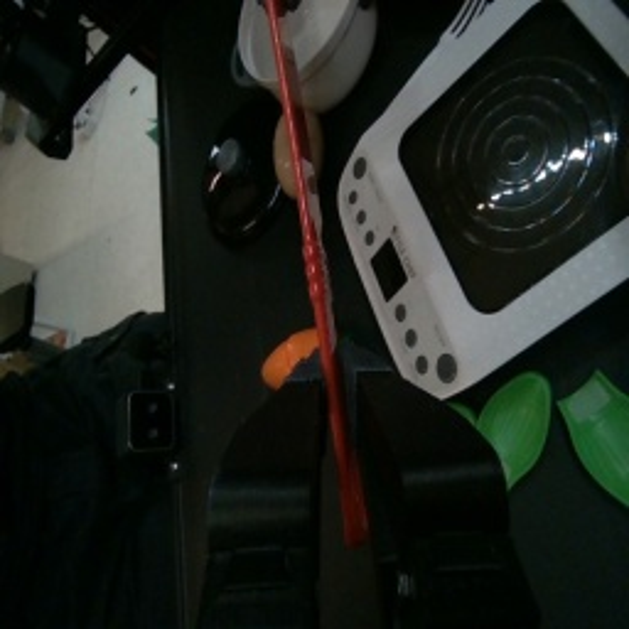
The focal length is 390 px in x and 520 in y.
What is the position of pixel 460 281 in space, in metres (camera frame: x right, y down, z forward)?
(0.084, -0.014, 0.225)

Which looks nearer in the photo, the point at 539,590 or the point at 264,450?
the point at 264,450

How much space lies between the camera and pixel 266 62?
0.337 metres

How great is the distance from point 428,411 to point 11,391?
78.8cm

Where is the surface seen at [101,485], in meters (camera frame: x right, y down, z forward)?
(-0.331, 0.199, 0.590)

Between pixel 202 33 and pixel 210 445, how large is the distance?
1.236 feet

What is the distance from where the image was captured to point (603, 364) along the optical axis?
20.7cm

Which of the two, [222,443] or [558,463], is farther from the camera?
[222,443]

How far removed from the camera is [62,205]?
2143 mm

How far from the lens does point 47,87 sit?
0.561 meters

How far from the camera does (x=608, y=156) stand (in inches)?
7.68

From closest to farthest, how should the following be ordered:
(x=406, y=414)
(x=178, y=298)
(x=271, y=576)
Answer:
1. (x=271, y=576)
2. (x=406, y=414)
3. (x=178, y=298)

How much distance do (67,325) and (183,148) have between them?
5.738 ft

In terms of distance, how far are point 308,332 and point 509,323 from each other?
132 millimetres

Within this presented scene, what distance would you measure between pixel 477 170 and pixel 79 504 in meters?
0.642

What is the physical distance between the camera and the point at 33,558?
54.7cm

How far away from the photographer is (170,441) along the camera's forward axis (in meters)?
0.351

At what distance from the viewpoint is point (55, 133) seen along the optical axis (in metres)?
0.595

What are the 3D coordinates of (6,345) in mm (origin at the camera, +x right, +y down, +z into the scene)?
(-605, 47, 746)

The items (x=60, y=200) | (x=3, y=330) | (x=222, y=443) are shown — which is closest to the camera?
(x=222, y=443)

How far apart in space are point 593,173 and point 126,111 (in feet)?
7.282

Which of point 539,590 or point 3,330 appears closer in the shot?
point 539,590

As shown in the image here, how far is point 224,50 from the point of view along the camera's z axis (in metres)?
0.443
